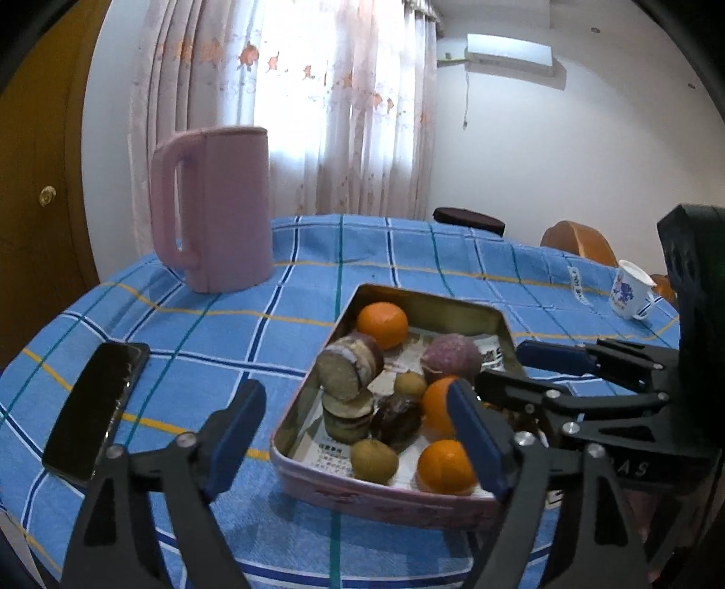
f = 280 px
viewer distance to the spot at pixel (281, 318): 28.5 cm
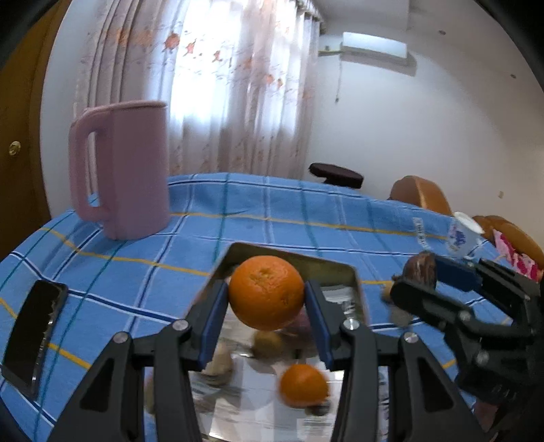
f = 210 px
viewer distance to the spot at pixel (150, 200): 28.7 cm
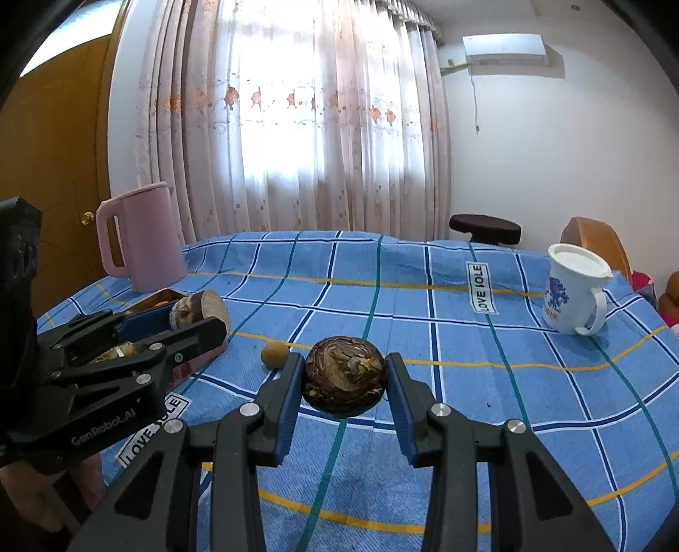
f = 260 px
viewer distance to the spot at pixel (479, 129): 180.9 cm
